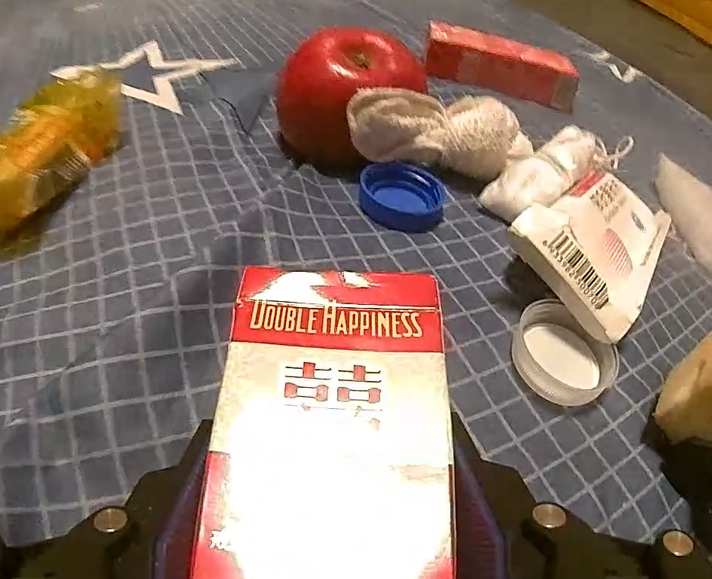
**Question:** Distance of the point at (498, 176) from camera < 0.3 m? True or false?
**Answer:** True

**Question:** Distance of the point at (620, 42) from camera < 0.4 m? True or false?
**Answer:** False

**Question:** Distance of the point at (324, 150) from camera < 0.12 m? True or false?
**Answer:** False

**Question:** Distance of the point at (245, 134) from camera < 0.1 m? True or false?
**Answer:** False

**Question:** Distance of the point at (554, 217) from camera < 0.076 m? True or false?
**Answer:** False

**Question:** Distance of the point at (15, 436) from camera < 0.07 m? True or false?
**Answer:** False

